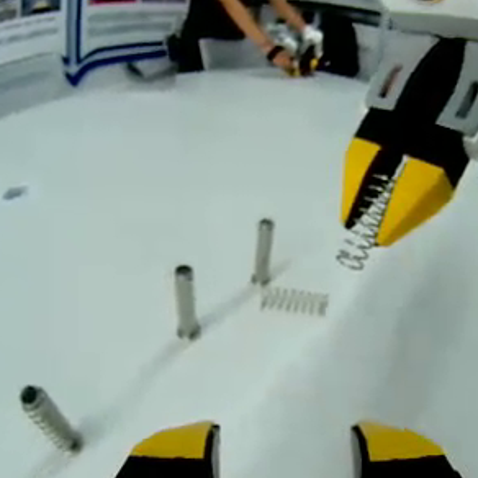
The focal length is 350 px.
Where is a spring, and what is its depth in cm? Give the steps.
Pixel: (290, 300)
Endpoints: (262, 297), (326, 304)
Span in the image = √((326 - 262)² + (304 - 297)²) = 64 px
True span ≈ 5.0 cm
Depth = focal length · true span / span in the image = 350 · 5.0 / 64 = 27.3 cm
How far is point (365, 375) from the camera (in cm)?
22.6
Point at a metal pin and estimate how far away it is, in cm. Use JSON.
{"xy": [38, 406], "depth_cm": 12.1}
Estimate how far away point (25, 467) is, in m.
0.134
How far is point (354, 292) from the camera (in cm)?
29.3
